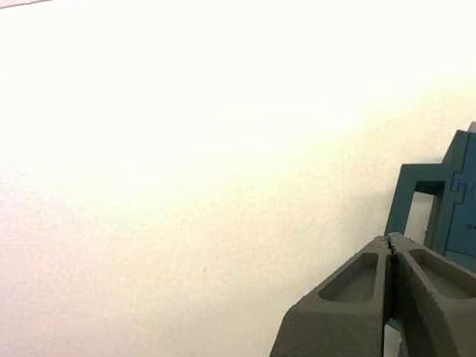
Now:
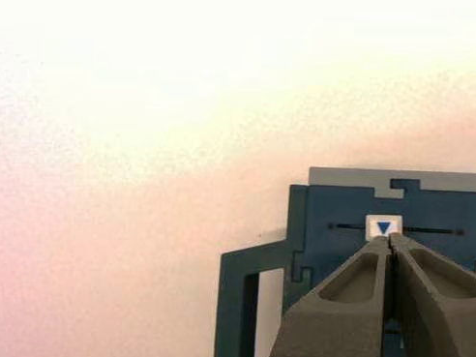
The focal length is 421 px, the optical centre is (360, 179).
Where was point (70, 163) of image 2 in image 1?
[39, 227]
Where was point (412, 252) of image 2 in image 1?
on the gripper
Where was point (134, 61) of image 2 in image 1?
[99, 143]
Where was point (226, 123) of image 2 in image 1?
[172, 185]
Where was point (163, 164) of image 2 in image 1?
[119, 221]
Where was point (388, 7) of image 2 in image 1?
[296, 92]
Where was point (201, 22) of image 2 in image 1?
[153, 112]
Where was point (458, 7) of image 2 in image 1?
[346, 89]
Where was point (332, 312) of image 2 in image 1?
on the gripper
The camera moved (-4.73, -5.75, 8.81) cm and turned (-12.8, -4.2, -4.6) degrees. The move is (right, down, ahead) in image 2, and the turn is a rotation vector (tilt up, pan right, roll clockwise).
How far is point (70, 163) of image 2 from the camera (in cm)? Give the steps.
Match in image 1: (39, 227)
Lens distortion: too large to triangulate
Depth by eye: about 33.4 cm
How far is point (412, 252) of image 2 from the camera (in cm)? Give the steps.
Match in image 1: it moves with the camera, so can't triangulate
Depth by eye: about 11.8 cm
